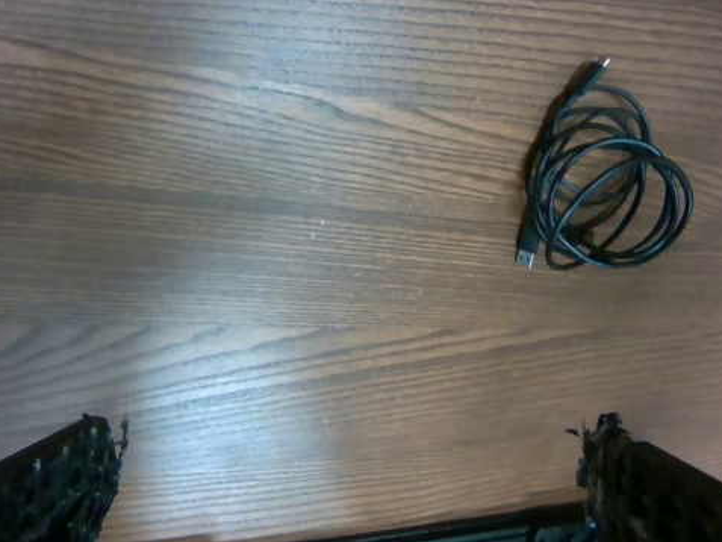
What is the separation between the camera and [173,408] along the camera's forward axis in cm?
34.7

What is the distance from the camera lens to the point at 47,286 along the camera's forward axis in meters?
0.29

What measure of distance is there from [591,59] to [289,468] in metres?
0.39

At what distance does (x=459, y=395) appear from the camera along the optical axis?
1.399 ft

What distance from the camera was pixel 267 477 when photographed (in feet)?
1.29

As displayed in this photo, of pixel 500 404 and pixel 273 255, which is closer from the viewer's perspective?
pixel 273 255

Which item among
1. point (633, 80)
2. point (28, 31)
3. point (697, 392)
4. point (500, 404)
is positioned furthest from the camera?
point (697, 392)

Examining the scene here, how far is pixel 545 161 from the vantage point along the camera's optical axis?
352 millimetres

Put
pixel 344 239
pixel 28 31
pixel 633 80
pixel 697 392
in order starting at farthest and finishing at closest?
pixel 697 392, pixel 633 80, pixel 344 239, pixel 28 31

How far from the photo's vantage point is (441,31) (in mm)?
319

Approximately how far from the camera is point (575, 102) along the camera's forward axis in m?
0.36

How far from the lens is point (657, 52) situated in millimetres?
375

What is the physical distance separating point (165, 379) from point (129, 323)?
4.8 cm

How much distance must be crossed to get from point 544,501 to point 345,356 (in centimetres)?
29.9

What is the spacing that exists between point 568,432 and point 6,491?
0.51m

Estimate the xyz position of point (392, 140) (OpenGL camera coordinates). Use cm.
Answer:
(2.1, 8.9, -33.3)

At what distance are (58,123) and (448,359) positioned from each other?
1.047 ft

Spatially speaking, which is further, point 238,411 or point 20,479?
point 238,411

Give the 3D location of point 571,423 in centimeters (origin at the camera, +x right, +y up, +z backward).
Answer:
(20.7, -15.0, -48.3)

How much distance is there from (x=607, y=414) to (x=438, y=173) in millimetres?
323

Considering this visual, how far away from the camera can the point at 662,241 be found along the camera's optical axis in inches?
14.01

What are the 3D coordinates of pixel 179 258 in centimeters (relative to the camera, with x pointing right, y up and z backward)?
(-11.6, 0.8, -31.4)

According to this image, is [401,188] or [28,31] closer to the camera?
[28,31]
